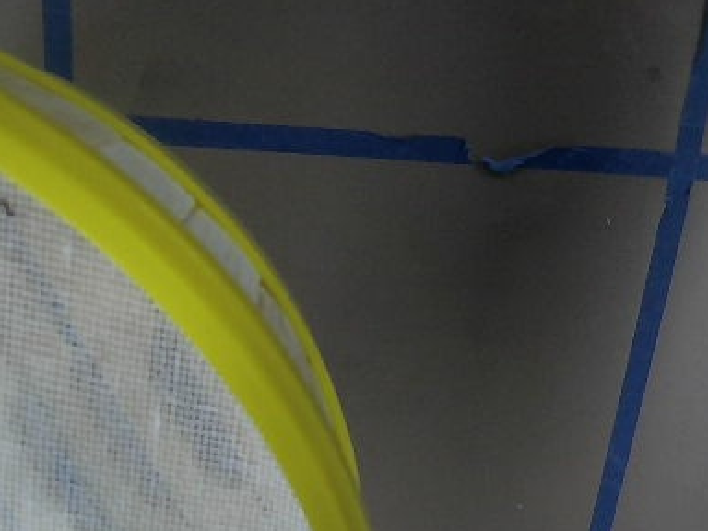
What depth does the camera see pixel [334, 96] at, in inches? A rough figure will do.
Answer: Its depth is about 13 in.
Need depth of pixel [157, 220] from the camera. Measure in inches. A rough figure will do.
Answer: 4 in, roughly.
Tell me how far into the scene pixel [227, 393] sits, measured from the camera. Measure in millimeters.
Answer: About 136 mm.
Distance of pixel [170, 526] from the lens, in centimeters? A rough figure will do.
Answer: Looks like 15 cm.
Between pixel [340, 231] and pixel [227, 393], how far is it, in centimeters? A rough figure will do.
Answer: Estimated: 20 cm.
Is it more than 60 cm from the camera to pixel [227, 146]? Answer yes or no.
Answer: no
